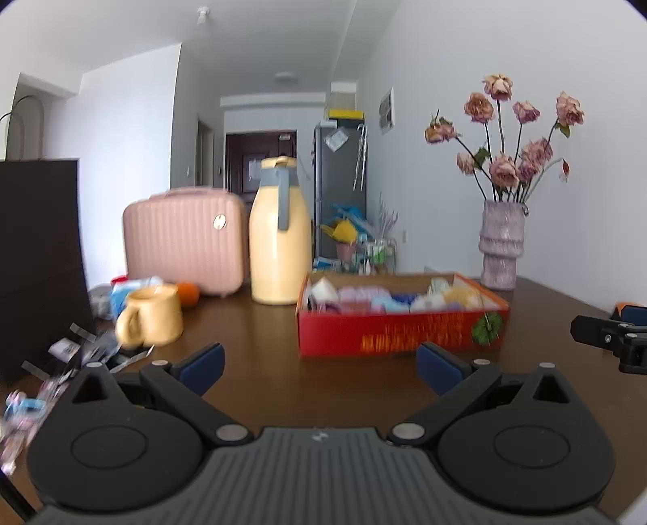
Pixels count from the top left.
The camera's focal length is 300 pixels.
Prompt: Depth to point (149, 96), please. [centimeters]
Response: Point (149, 96) appears at a camera distance of 223.3 cm.

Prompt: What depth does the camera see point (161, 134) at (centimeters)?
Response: The camera is separated from point (161, 134) by 234.9 cm.

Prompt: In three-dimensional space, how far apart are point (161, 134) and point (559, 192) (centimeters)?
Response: A string stretched from point (161, 134) to point (559, 192) would measure 296.2 cm.

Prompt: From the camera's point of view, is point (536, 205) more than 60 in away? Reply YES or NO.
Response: NO

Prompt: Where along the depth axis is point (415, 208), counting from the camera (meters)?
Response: The camera is separated from point (415, 208) by 1.845 m.

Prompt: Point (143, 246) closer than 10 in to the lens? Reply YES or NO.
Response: NO

